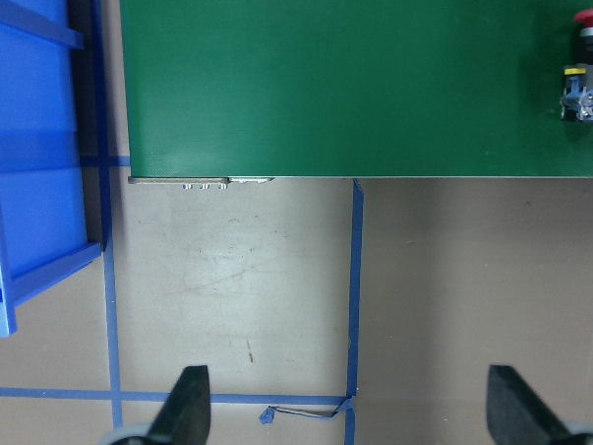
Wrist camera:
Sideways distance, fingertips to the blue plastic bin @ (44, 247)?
23 centimeters left
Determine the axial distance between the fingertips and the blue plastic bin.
20 centimeters
